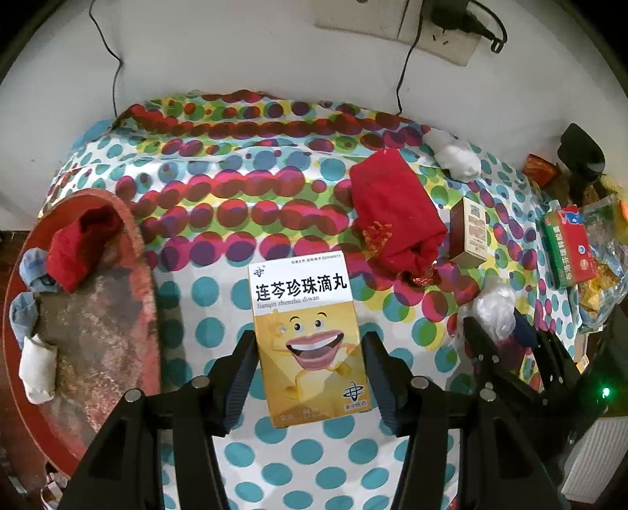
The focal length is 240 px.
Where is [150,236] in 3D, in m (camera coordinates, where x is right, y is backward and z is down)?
(-0.153, -0.195, -0.033)

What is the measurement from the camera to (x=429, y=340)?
18.1cm

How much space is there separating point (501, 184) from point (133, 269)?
45.8 cm

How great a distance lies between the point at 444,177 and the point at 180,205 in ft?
0.94

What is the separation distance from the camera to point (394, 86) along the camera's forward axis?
212 millimetres

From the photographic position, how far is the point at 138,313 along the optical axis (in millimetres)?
171

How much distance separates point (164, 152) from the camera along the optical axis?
22.6cm

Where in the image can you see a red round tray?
[98,314]

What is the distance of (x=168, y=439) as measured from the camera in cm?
14.1

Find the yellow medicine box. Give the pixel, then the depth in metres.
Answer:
(309, 337), 0.111 metres

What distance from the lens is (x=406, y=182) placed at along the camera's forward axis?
162mm

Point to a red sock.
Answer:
[84,246]

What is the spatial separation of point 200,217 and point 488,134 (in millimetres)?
387

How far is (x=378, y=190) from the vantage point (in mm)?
169

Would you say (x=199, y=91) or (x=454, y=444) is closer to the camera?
(x=454, y=444)

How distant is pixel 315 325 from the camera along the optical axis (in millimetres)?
113

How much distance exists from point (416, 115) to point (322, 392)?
1.070 ft

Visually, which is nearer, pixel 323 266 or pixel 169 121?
pixel 323 266

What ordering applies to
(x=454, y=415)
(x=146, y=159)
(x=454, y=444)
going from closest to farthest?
(x=454, y=415) < (x=454, y=444) < (x=146, y=159)

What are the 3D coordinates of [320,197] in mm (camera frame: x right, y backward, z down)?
(10, -214, -67)
